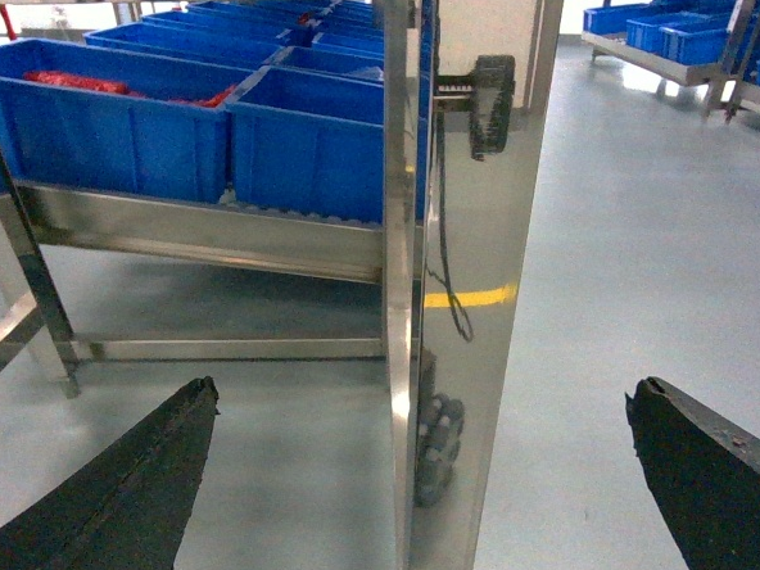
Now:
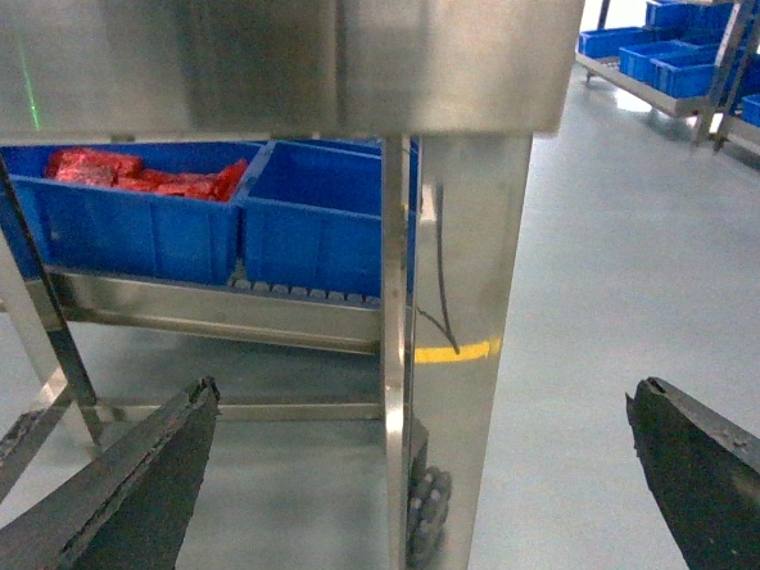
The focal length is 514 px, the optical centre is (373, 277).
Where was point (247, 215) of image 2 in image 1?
[236, 122]
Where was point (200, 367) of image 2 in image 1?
[189, 310]
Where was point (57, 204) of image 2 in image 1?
[26, 109]
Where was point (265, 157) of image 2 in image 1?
[257, 76]
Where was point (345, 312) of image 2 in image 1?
[344, 233]
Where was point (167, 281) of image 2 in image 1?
[149, 198]
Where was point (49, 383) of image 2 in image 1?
[17, 305]
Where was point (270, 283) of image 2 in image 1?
[262, 207]
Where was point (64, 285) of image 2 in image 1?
[35, 201]
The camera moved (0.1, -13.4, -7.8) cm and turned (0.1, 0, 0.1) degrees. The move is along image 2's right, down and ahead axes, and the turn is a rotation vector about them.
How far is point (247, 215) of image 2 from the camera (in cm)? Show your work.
Same point in image 1: (236, 122)
Lens distortion: small
Corrected for the turn = (236, 122) rotated by (-0.1, 0, -0.1) degrees = (236, 123)
Disparity in y = 123 - 215 = -92 px
Pixels from centre = 123 - 277 = -154 px
Depth = (focal length * move down - pixels from centre * move ahead) / disparity = (514 * (-13.4) - (-154) * (-7.8)) / (-92) = (-6887.6 - 1201.2) / (-92) = -8088.8 / (-92) = 87.9 cm
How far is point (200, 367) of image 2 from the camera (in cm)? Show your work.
Same point in image 1: (189, 310)
Lens distortion: small
Corrected for the turn = (189, 310) rotated by (-0.1, 0, -0.1) degrees = (189, 311)
Disparity in y = 311 - 367 = -56 px
Pixels from centre = 311 - 277 = 34 px
Depth = (focal length * move down - pixels from centre * move ahead) / disparity = (514 * (-13.4) - 34 * (-7.8)) / (-56) = (-6887.6 - (-265.2)) / (-56) = -6622.4 / (-56) = 118.3 cm
